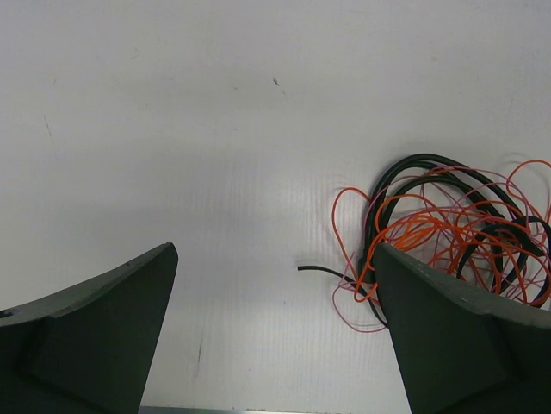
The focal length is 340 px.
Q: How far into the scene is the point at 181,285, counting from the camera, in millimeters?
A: It's 271 mm away.
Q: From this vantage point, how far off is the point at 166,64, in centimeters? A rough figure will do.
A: It's 27 cm away.
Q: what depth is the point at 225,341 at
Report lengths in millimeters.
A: Around 274 mm.
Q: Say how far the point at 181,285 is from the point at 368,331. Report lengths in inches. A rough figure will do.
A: ~6 in
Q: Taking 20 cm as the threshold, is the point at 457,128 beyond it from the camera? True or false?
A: True.
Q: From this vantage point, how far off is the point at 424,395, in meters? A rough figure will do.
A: Roughly 0.10 m from the viewpoint.
